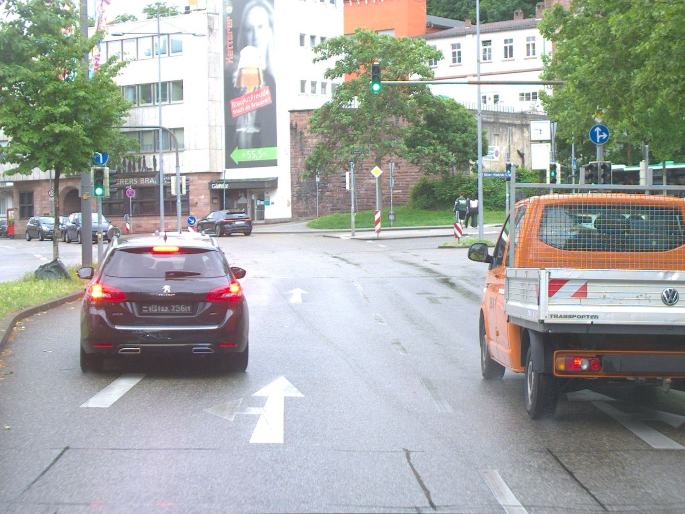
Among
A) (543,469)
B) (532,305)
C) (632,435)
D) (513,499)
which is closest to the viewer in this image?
(513,499)

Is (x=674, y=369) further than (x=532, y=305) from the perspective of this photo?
No

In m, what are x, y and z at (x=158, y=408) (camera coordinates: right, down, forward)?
(-1.63, 1.33, 13.00)

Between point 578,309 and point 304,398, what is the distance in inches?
147

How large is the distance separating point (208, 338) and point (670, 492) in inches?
251

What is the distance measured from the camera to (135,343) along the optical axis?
47.2 feet

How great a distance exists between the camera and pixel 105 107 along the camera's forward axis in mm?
34339

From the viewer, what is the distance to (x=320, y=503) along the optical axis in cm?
847

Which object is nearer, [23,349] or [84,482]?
[84,482]

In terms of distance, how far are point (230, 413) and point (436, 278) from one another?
27.4m

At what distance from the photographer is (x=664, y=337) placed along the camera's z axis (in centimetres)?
1069

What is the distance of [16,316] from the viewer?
2324 cm

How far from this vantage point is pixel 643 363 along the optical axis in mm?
10931

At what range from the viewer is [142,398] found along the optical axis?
1353 cm

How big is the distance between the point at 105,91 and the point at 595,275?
73.5 feet

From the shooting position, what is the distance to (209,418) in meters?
12.2

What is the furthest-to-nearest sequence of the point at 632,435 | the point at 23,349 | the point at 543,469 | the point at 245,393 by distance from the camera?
the point at 23,349 > the point at 245,393 > the point at 632,435 > the point at 543,469

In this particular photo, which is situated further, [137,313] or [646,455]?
[137,313]

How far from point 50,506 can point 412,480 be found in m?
2.30

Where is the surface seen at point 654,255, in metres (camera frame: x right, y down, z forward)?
(2.74, -0.01, 12.85)

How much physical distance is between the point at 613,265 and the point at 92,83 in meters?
22.4

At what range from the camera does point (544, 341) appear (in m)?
12.9

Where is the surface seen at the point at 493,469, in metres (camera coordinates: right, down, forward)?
(1.02, 1.42, 9.89)
